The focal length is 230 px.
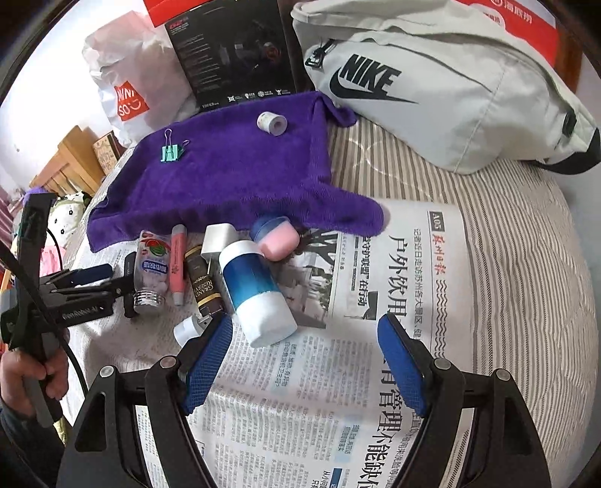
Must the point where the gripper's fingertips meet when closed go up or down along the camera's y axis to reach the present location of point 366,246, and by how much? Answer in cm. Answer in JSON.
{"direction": "up", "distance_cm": 4.4}

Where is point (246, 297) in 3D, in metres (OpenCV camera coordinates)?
(-0.039, 0.028, 0.148)

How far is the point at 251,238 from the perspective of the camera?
0.196 metres

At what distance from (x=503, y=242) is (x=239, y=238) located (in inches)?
10.50

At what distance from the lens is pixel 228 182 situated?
0.248m

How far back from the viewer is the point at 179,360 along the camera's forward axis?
0.070 m

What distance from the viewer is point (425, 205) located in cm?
18.9

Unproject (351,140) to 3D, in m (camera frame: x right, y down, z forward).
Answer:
(0.058, -0.146, 0.264)

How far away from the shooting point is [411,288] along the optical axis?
0.535 feet

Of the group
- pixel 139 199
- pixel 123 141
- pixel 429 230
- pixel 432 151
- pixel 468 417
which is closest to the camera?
pixel 468 417

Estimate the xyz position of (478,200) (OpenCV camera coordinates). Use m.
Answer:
(0.190, -0.060, 0.196)

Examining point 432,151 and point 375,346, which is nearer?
point 375,346

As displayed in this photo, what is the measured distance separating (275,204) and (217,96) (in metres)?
0.351

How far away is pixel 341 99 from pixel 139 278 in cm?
33.2

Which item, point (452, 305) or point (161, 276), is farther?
point (161, 276)

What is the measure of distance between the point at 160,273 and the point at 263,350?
0.400 feet

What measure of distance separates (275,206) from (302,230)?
0.034m

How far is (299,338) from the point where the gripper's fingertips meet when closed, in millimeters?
42

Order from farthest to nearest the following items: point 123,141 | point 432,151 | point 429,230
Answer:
point 123,141 > point 432,151 > point 429,230

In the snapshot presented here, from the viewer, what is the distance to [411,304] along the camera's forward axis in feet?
0.517

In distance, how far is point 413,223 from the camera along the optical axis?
0.185 m

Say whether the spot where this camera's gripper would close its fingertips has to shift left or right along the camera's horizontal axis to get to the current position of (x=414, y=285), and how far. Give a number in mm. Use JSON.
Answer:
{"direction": "right", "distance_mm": 83}

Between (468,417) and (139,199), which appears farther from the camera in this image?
(139,199)

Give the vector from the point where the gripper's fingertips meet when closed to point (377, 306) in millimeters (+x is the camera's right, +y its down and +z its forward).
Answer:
(52, 2, 33)

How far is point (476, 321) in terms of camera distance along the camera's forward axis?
0.144 m

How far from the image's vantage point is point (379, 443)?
0.362 feet

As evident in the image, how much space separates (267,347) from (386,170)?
0.211 meters
